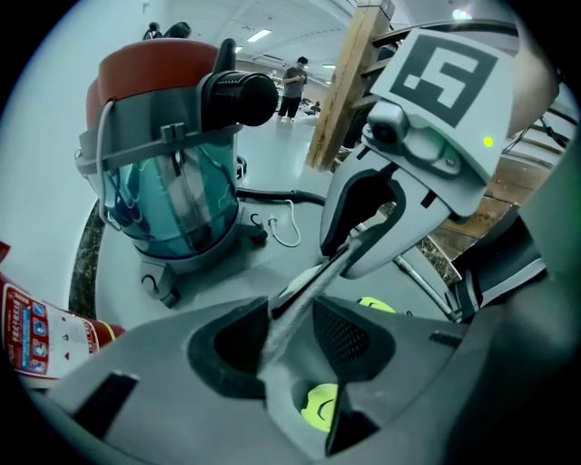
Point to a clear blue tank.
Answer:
(172,172)

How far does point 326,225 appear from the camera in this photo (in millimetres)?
136

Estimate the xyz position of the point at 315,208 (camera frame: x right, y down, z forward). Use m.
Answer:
(0.115, -0.103, 0.616)

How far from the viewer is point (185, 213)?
191mm

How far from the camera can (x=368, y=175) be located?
0.103m

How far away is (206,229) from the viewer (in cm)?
25.3

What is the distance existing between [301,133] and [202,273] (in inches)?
81.46

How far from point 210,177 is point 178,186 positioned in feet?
0.186

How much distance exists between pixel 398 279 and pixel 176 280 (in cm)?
77.2

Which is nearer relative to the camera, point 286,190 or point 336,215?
point 336,215

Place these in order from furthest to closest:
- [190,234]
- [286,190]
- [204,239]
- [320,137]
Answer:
[320,137], [286,190], [204,239], [190,234]

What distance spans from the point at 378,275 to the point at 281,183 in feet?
1.992

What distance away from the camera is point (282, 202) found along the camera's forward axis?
58.5 centimetres

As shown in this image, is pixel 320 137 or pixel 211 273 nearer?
pixel 211 273

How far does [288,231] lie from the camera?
490mm

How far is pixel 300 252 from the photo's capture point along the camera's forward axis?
0.445 meters

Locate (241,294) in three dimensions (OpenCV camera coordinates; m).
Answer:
(-0.123, 0.163, 0.321)

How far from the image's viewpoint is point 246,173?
0.687m
